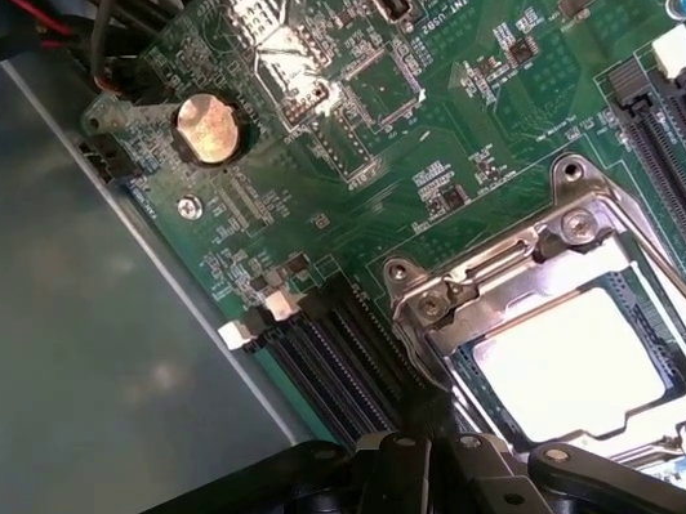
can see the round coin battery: yes
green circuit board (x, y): (472, 101)
